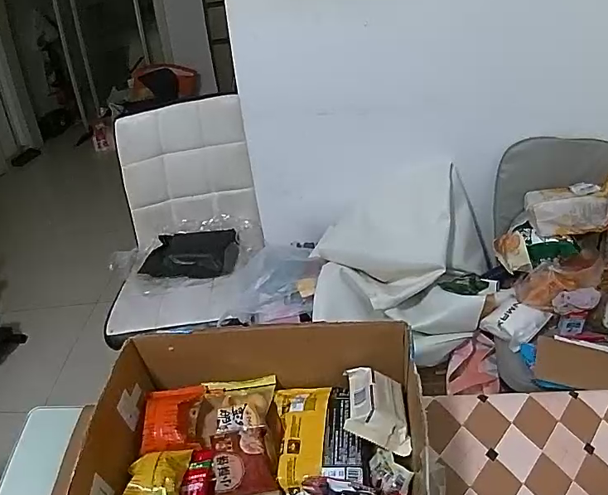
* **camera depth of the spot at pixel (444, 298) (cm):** 108
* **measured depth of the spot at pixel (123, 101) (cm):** 362
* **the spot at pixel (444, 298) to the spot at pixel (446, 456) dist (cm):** 61
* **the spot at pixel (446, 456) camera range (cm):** 50
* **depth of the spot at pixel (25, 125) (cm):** 409
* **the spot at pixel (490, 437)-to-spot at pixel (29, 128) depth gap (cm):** 363
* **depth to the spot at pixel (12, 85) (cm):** 388
